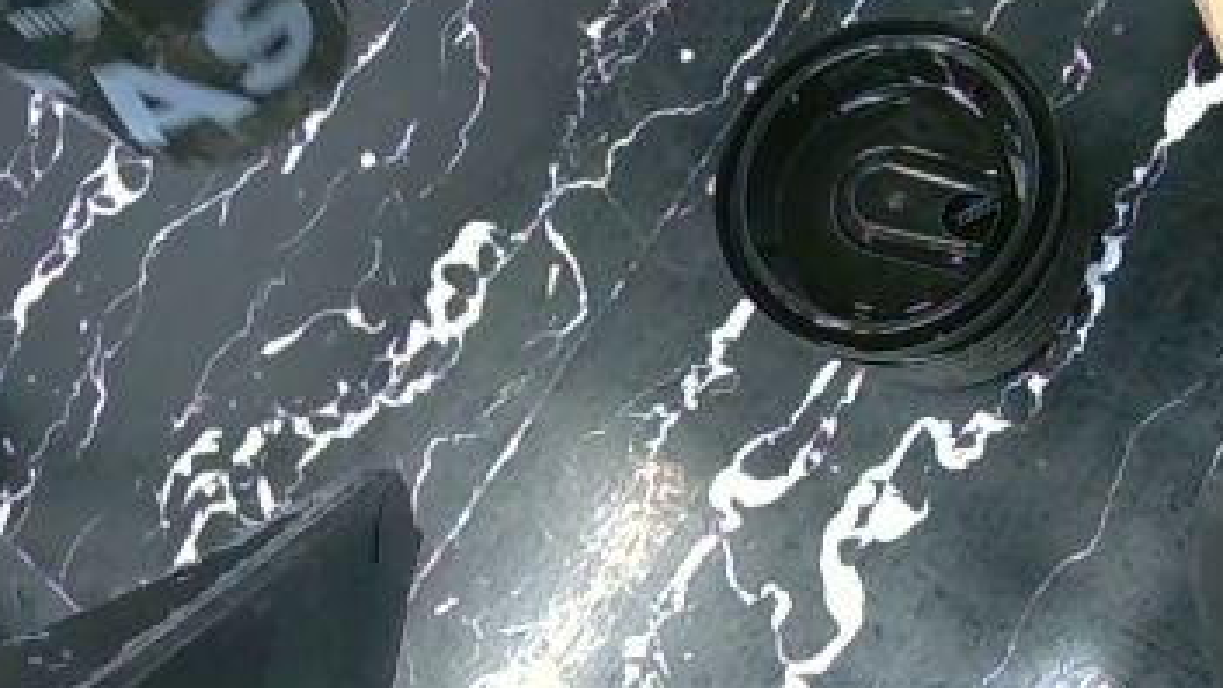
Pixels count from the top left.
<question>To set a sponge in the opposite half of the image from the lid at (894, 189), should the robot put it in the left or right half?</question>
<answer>left</answer>
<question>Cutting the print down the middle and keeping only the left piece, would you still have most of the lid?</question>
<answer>no</answer>
